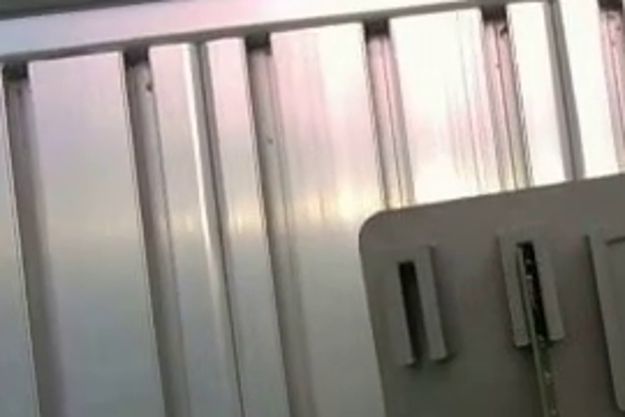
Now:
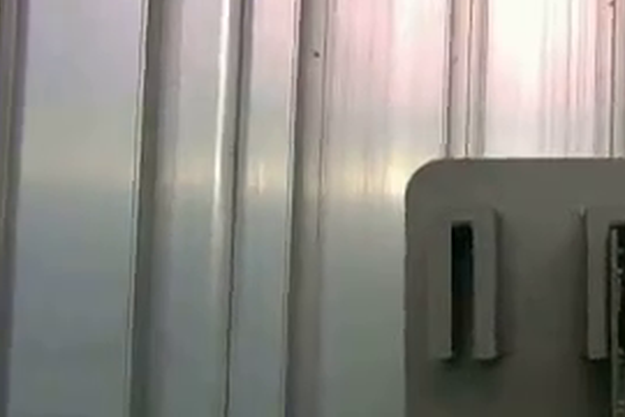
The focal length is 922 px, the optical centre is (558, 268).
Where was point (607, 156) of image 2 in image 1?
[510, 187]
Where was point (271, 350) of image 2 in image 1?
[273, 378]
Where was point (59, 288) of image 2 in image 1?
[96, 357]
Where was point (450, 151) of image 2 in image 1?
[388, 202]
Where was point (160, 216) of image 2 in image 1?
[168, 286]
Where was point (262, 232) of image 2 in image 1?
[250, 287]
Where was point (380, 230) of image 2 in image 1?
[343, 271]
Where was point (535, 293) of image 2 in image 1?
[471, 301]
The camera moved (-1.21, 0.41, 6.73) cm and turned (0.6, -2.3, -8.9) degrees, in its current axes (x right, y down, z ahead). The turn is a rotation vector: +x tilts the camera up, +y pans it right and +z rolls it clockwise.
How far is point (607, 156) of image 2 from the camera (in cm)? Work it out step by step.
Same point in image 1: (510, 187)
Lens distortion: small
Corrected for the turn = (510, 187) rotated by (-0.6, 2.3, 8.9) degrees = (559, 193)
Disparity in x = 559 - 607 = -48 px
Pixels from centre = 559 - 558 = 1 px
Depth = (focal length * move right - pixels from centre * move ahead) / disparity = (922 * (-1.21) - 1 * 6.73) / (-48) = (-1115.62 - 6.73) / (-48) = -1122.35 / (-48) = 23.4 cm
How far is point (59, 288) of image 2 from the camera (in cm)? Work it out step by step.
Same point in image 1: (96, 357)
Lens distortion: small
Corrected for the turn = (96, 357) rotated by (-0.6, 2.3, 8.9) degrees = (132, 297)
Disparity in x = 132 - 59 = 73 px
Pixels from centre = 132 - 558 = -426 px
Depth = (focal length * move right - pixels from centre * move ahead) / disparity = (922 * (-1.21) - (-426) * 6.73) / 73 = (-1115.62 - (-2866.98)) / 73 = 1751.36 / 73 = 24.0 cm
